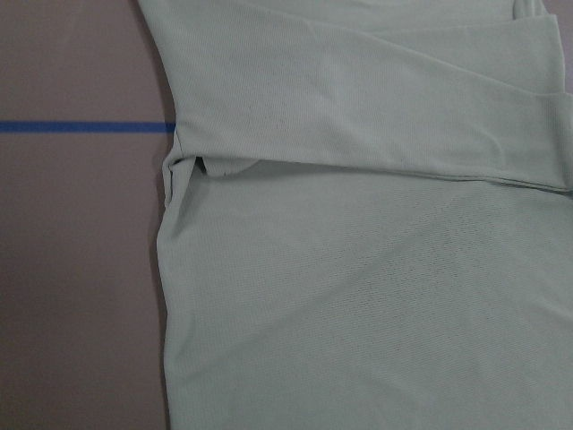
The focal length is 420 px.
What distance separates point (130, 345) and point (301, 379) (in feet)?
0.432

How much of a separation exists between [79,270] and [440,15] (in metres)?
0.475

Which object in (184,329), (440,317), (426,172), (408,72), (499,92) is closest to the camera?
(184,329)

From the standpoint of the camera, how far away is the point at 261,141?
36.7 cm

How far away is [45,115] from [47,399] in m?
0.208

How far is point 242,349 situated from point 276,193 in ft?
0.436

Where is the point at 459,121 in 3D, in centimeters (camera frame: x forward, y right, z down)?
(45.3, 18.8, -10.5)

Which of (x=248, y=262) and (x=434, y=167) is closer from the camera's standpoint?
(x=248, y=262)

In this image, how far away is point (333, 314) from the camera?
0.350 meters

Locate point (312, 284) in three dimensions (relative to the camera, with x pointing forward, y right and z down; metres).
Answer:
(0.351, 0.022, 0.056)

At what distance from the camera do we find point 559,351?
1.366 ft

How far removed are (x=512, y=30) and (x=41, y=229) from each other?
0.575 metres

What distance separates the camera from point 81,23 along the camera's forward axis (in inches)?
13.85

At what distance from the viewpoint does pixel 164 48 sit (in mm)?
367

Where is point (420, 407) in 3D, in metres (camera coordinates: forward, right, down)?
(0.353, 0.113, 0.161)

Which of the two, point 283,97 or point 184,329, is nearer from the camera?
point 184,329

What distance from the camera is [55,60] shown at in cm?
33.6

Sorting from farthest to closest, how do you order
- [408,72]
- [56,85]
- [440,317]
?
1. [408,72]
2. [440,317]
3. [56,85]

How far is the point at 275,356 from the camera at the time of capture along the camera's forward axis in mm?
325

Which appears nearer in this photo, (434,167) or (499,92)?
(434,167)

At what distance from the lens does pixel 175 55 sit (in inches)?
14.49

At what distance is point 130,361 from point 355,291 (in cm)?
18.7

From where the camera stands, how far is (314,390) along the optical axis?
1.077 ft
